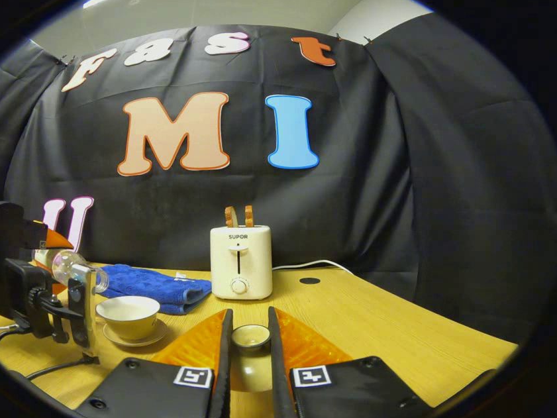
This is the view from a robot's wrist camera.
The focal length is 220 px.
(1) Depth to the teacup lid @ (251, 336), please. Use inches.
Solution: 4.1 inches
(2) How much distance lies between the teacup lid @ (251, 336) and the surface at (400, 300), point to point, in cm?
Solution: 37.0 centimeters
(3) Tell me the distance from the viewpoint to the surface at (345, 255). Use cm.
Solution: 68.4 centimeters
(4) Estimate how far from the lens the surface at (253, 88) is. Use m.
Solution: 0.689 meters
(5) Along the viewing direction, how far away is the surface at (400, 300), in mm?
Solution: 338 millimeters
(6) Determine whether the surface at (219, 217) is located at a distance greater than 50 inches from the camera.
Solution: no
